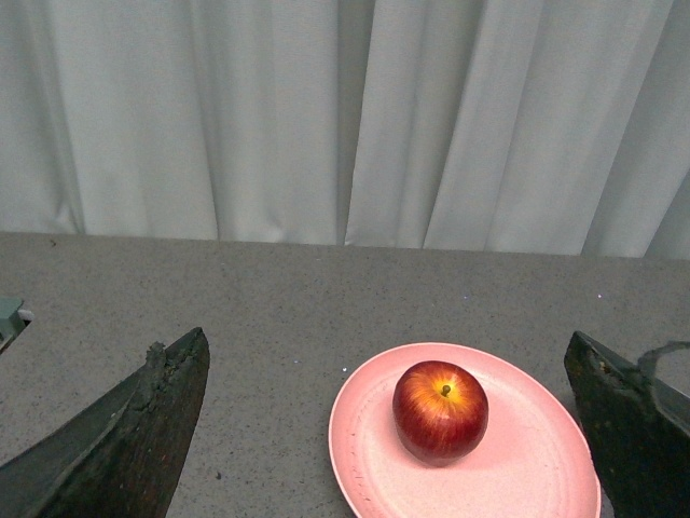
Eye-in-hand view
Pixel (377, 165) is less than 20 inches from camera, true?
no
how far away is pixel (306, 69) from the camera in this shot
21.3 inches
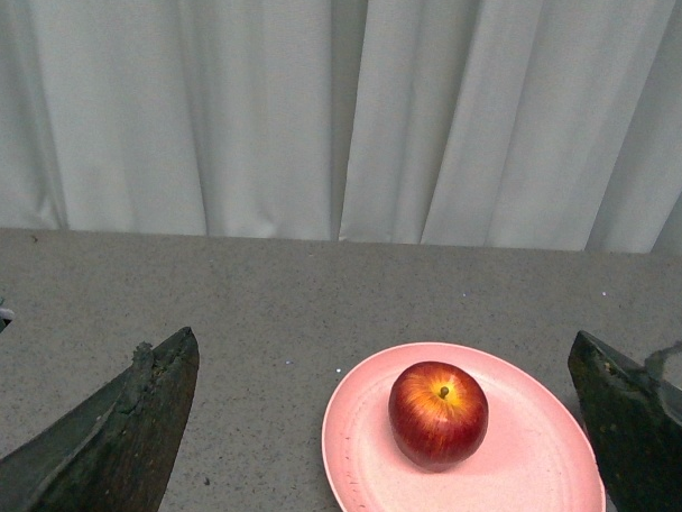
Pixel (481, 232) is less than 60 inches from camera, true?
yes
how far away is pixel (390, 255) from the camera in this shot
26.0 inches
